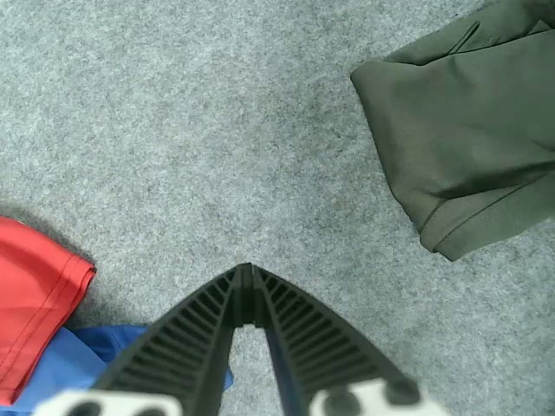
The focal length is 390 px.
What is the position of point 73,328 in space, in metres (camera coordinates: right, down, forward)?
(-0.160, 0.095, 0.310)

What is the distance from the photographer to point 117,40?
0.327 metres

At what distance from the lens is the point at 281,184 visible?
0.299m

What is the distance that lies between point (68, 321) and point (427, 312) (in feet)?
0.900

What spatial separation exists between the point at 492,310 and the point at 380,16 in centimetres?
23.1

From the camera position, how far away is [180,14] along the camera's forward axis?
322 millimetres

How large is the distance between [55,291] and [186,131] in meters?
0.155

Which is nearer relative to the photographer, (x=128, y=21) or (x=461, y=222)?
(x=461, y=222)

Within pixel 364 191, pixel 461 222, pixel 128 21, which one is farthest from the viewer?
pixel 128 21

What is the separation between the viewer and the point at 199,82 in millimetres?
315

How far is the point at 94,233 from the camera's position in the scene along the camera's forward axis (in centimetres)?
31.6

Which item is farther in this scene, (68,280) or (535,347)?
(68,280)

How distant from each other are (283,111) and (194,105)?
0.072 metres

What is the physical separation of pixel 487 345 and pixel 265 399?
6.36 inches

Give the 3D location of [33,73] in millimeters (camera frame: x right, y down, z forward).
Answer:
(-208, -116, 335)

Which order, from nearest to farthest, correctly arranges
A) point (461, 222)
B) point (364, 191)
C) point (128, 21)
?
point (461, 222)
point (364, 191)
point (128, 21)

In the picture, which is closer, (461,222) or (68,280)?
(461,222)

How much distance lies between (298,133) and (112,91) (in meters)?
0.159

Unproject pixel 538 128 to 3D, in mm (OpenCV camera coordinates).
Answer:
(177, -54, 265)

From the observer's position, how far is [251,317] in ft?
0.402

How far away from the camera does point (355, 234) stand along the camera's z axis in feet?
0.949

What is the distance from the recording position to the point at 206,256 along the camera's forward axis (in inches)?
11.87

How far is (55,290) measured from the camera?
292mm
